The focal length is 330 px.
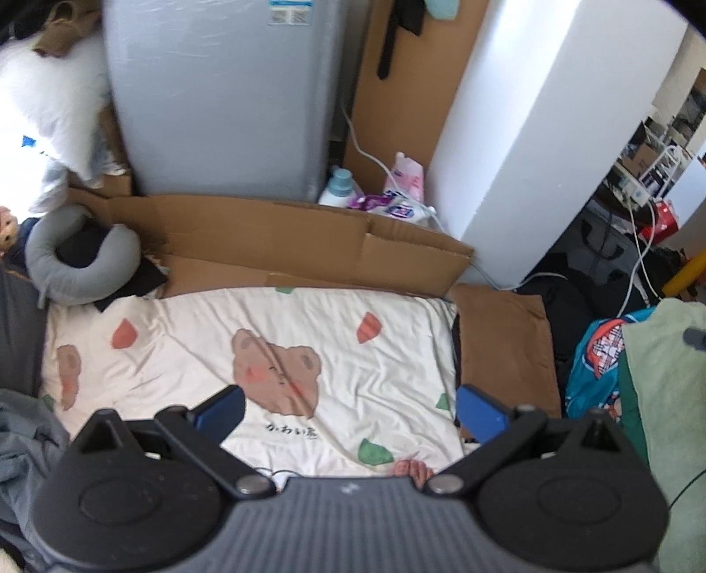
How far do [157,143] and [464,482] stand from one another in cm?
75.0

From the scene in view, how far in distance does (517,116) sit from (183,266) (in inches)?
33.01

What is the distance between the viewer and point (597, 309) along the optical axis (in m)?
0.719

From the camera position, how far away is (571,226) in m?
0.785

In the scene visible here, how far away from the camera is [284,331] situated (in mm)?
706

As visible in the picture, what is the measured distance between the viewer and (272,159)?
0.595 m

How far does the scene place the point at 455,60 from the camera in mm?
568

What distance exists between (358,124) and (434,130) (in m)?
0.208

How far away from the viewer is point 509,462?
6.8cm

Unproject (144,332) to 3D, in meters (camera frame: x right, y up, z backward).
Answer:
(-0.461, -0.054, -0.620)

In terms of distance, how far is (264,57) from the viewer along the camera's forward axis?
40.6 cm

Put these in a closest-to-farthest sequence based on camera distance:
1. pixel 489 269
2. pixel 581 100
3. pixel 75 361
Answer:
pixel 581 100, pixel 75 361, pixel 489 269

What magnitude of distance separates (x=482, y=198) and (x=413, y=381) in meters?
0.413

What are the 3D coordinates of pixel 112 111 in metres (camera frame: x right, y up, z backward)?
(-0.505, 0.418, -0.449)

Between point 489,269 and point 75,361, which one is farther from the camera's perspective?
point 489,269

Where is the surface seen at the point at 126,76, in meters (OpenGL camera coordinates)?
(-0.431, 0.448, -0.385)

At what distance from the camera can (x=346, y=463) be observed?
1.884ft

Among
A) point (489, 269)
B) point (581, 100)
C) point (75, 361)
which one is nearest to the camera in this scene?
point (581, 100)

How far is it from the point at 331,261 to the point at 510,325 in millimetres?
438

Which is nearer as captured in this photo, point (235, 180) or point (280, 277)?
point (235, 180)

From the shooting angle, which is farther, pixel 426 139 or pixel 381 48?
pixel 426 139

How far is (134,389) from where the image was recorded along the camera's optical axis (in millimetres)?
563

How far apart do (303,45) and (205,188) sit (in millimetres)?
386
